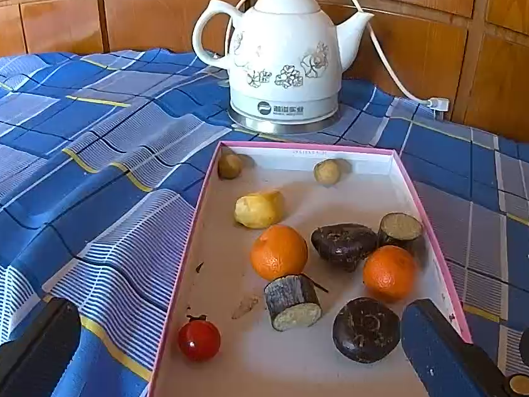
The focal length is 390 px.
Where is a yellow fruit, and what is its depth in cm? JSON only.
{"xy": [261, 209], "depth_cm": 32.1}
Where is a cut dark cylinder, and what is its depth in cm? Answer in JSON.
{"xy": [293, 303], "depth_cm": 23.0}
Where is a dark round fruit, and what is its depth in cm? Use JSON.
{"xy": [366, 328], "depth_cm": 21.6}
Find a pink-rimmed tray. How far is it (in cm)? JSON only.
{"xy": [282, 396], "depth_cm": 20.7}
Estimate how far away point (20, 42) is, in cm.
101.5
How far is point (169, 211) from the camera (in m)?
0.342
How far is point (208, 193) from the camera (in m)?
0.352
